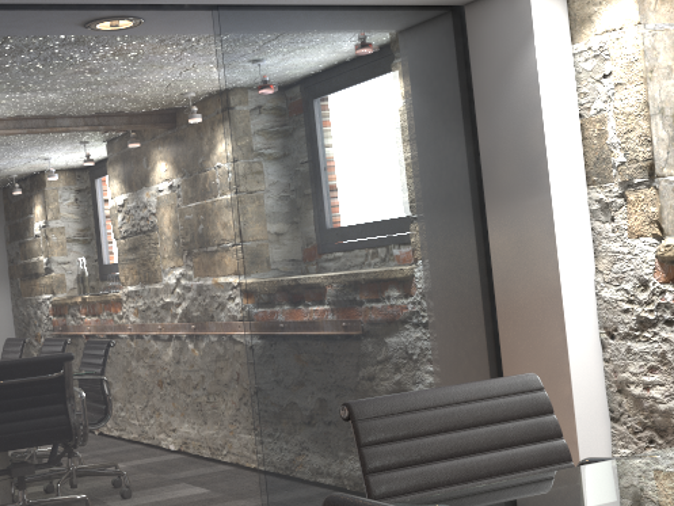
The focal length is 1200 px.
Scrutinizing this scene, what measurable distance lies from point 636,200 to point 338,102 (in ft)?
3.45

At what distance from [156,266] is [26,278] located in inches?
17.2

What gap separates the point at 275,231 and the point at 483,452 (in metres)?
1.79

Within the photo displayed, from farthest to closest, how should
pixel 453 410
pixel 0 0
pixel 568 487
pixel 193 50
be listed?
1. pixel 193 50
2. pixel 0 0
3. pixel 453 410
4. pixel 568 487

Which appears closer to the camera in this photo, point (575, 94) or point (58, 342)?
point (58, 342)

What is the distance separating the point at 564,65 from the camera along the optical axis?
425cm

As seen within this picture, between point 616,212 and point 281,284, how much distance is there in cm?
115

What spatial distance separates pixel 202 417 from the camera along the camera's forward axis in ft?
12.9

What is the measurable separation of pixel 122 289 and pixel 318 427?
839 millimetres

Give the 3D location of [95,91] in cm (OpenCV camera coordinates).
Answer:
(-78, -52, 381)

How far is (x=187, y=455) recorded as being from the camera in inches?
153

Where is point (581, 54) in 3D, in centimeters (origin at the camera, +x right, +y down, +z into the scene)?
(83, -68, 425)

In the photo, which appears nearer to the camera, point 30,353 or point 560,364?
point 30,353

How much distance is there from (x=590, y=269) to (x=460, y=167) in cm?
60

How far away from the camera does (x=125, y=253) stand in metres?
3.83

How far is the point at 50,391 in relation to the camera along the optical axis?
12.1 feet

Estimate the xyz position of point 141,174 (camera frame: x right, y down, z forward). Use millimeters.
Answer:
(-635, -257, 3876)

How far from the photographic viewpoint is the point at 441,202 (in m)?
4.43

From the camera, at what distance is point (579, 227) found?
4239mm

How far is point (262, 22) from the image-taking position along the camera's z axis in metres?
4.11

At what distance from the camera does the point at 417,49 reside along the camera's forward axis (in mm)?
4414

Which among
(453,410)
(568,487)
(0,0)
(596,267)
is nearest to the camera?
(568,487)
